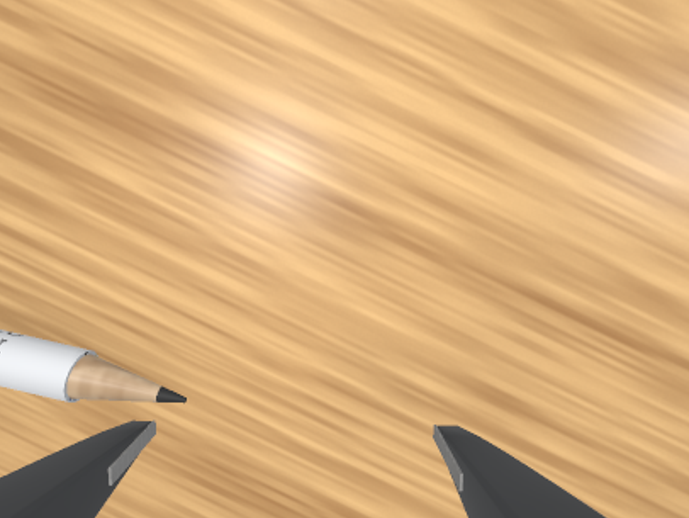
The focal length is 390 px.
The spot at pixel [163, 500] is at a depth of 5.1 inches.
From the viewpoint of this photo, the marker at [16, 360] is 4.3 inches away.
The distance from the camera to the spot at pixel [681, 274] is 4.8 inches.
